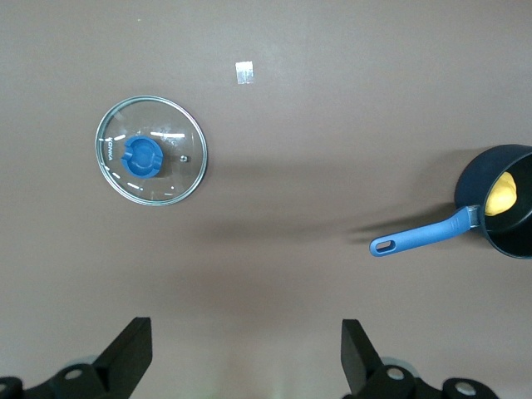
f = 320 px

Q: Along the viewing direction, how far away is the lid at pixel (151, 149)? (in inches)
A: Around 17.8 inches.
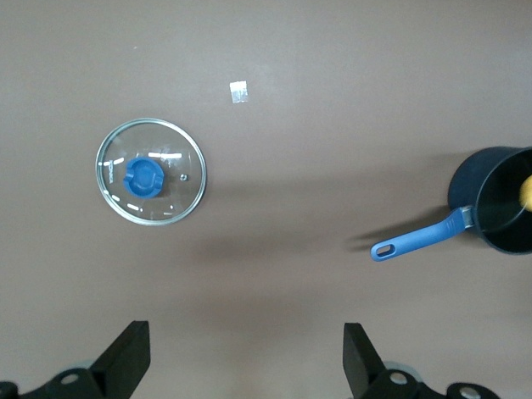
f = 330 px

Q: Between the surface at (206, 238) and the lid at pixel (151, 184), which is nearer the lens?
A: The lid at pixel (151, 184) is nearer.
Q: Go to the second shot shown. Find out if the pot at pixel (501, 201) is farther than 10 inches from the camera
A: yep
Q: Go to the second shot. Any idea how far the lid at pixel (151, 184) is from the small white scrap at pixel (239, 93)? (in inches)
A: Just about 7.5 inches.
